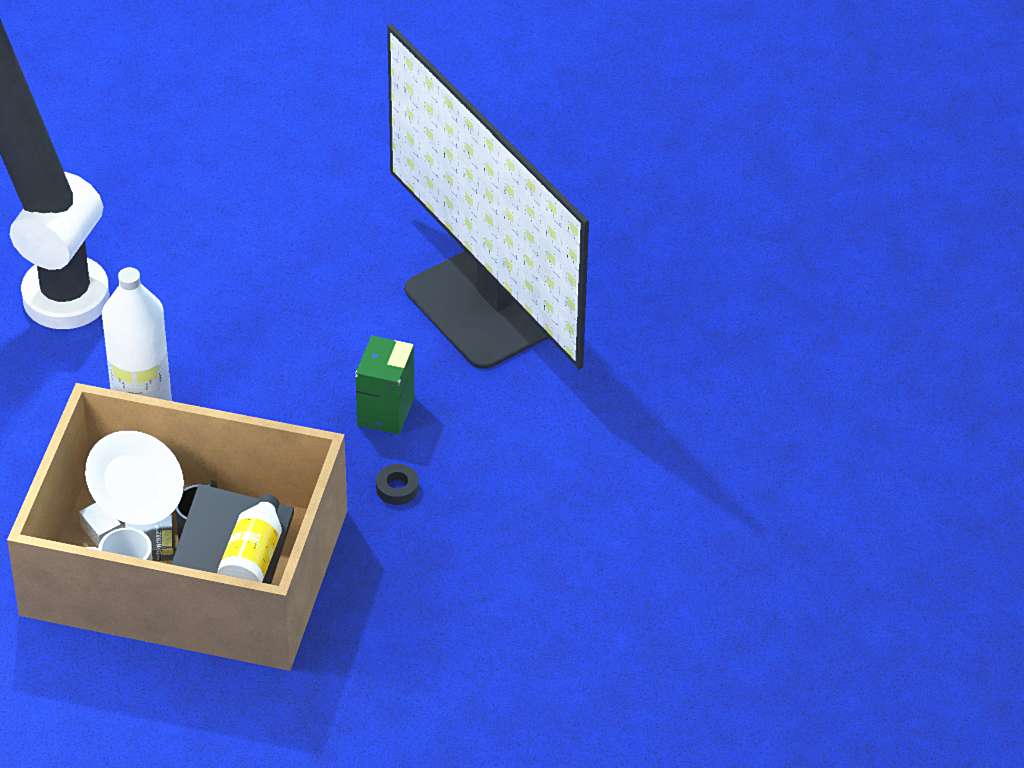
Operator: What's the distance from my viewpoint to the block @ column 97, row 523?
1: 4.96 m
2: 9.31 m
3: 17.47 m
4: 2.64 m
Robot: 1
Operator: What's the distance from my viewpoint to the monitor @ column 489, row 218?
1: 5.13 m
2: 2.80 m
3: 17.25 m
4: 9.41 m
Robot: 1
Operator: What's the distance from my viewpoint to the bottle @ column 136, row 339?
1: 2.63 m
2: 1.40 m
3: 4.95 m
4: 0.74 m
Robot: 3
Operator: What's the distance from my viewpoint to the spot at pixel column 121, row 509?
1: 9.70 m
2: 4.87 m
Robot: 2
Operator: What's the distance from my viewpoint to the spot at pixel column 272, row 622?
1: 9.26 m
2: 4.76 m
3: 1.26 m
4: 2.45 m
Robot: 2
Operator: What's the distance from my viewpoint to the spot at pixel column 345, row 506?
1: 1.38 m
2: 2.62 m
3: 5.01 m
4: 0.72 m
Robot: 3
